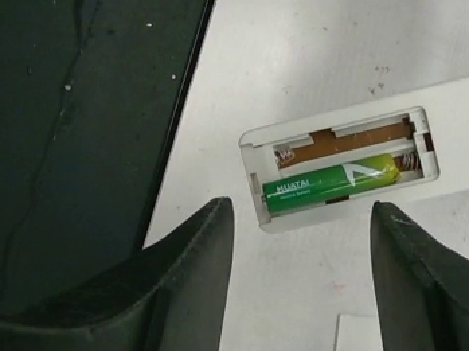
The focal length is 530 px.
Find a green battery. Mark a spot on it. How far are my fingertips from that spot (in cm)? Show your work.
Where the fingertips would meet: at (299, 215), depth ≈ 14.9 cm
Green battery: at (350, 178), depth ≈ 16.9 cm
Ahead = object depth - fingertip depth = 16.9 - 14.9 = 2.0 cm
Right of the fingertips ≈ 1.6 cm
Down from the fingertips ≈ -0.9 cm
Total distance = √(ahead² + right² + down²) = √(2.0² + 1.6² + (-0.9)²) = 2.7 cm
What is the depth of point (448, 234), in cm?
36.6
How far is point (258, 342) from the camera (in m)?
0.334
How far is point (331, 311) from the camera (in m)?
0.346
